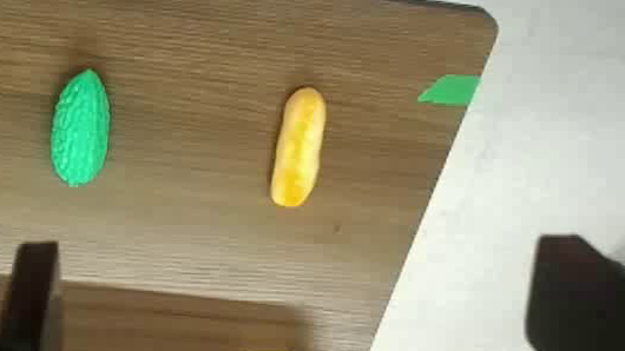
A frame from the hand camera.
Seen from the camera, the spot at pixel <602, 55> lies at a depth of 1.6 m.
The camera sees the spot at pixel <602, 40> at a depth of 1.5 m.
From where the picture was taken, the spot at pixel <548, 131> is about 1.6 m away.
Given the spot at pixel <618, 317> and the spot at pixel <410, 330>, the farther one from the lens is the spot at pixel <410, 330>.
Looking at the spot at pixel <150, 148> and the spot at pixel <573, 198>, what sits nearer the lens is the spot at pixel <150, 148>.
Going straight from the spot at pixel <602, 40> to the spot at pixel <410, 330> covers 0.7 m.
